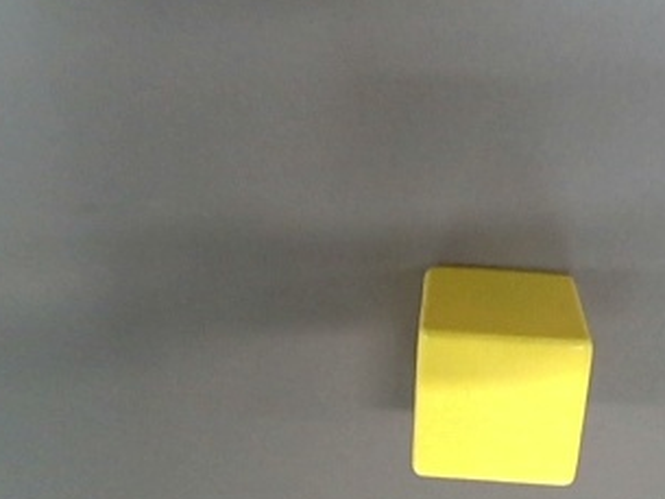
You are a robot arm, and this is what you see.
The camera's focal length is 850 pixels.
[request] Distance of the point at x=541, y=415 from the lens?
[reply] 241 millimeters.
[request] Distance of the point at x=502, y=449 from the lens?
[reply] 248 millimeters.
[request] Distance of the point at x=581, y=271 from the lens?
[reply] 273 millimeters.
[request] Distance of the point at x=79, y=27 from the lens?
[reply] 270 millimeters.
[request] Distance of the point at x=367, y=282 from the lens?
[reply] 287 millimeters.
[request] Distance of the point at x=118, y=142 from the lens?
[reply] 282 millimeters.
